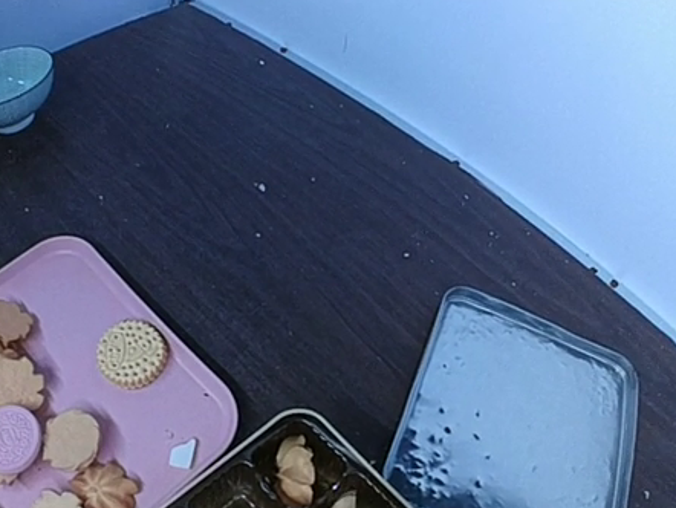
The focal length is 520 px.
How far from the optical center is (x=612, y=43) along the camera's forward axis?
37.0 centimetres

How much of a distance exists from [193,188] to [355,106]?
0.694 feet

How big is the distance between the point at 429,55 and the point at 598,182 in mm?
211

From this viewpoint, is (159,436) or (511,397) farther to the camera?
(511,397)

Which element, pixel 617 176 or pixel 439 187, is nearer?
pixel 617 176

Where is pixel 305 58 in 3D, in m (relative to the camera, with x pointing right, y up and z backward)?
(-0.040, 0.247, -0.627)

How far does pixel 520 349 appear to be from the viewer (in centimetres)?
38.6

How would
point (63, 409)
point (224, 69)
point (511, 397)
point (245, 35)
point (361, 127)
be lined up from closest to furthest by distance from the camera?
point (63, 409) → point (511, 397) → point (361, 127) → point (224, 69) → point (245, 35)

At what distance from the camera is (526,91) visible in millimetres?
451

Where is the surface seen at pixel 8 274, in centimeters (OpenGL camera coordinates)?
(-25.2, -1.2, -34.2)

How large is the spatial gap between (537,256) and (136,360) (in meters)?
0.35

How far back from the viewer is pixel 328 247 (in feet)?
1.38

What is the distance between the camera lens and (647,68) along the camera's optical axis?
0.36m

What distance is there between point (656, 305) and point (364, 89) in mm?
400

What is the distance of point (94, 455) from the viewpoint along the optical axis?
0.880 ft

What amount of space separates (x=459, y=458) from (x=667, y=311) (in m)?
0.29

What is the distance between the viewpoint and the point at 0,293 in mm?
336

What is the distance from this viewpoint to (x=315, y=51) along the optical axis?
0.61 metres

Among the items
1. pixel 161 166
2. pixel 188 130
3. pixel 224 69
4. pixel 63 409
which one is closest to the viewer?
pixel 63 409

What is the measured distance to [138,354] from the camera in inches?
12.57

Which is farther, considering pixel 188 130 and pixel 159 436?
pixel 188 130

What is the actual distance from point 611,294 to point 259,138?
0.37 metres

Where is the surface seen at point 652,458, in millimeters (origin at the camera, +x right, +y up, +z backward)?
(258, -160, -346)
